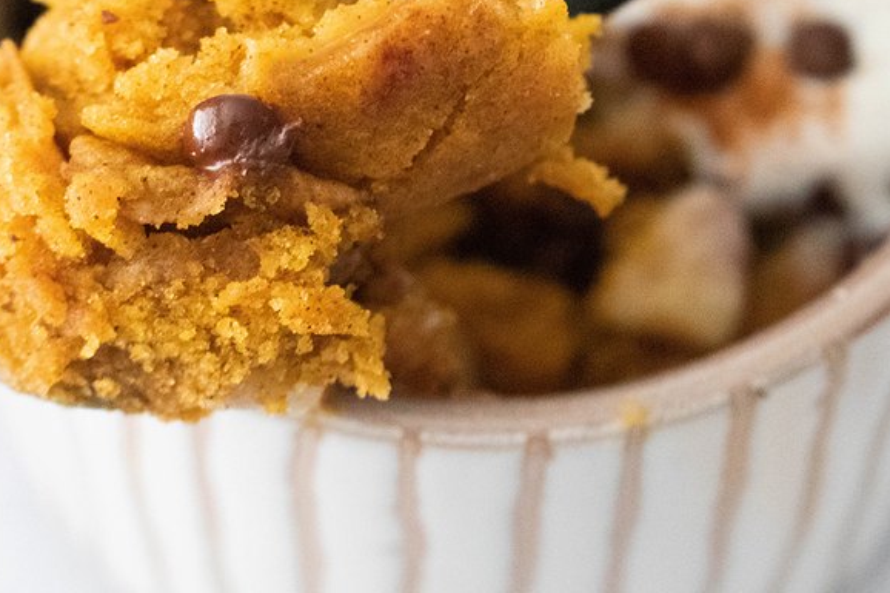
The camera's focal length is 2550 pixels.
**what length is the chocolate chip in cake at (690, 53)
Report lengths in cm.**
1.0 cm

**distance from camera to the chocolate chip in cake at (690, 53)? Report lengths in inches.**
8.1 in

